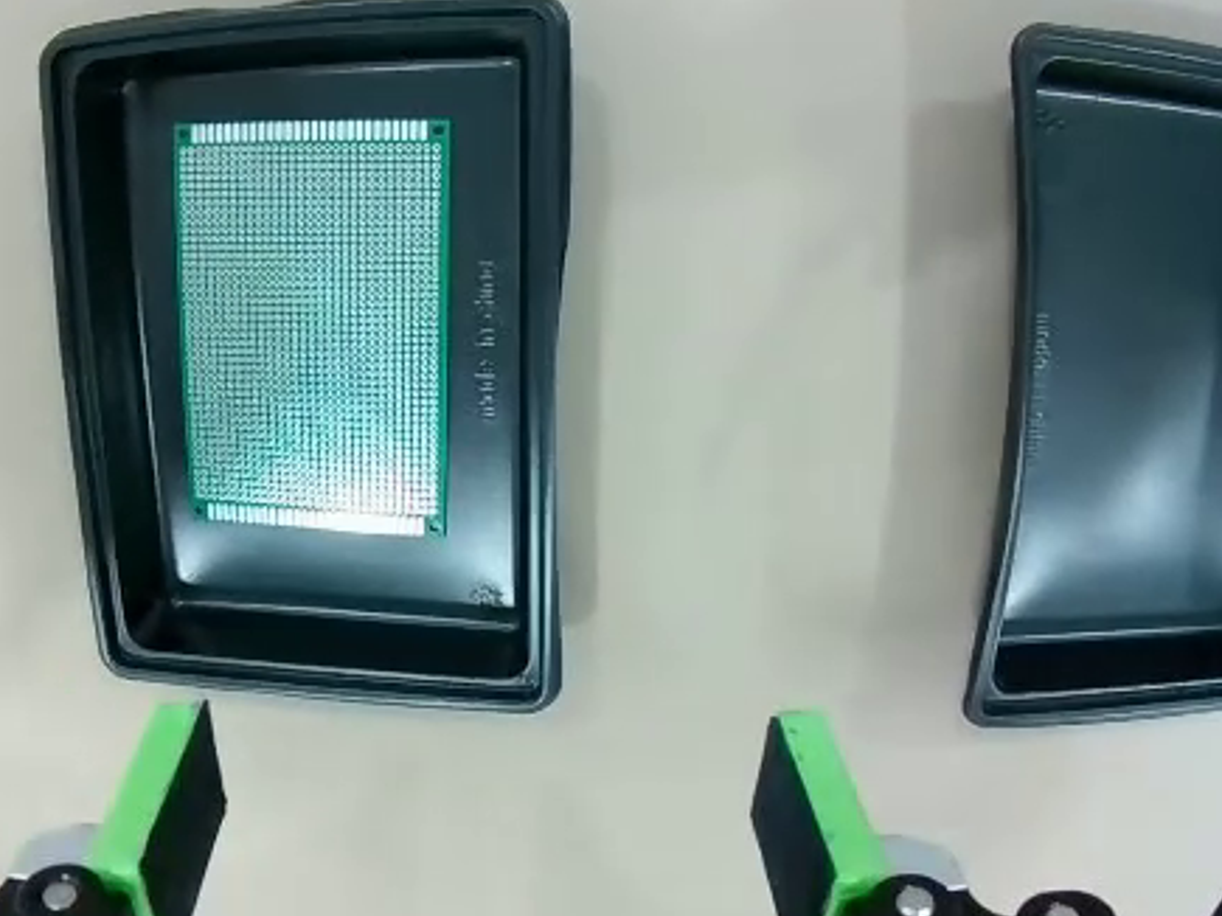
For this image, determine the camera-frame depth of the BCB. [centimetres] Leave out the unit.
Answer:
28.3
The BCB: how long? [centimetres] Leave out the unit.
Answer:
11.9
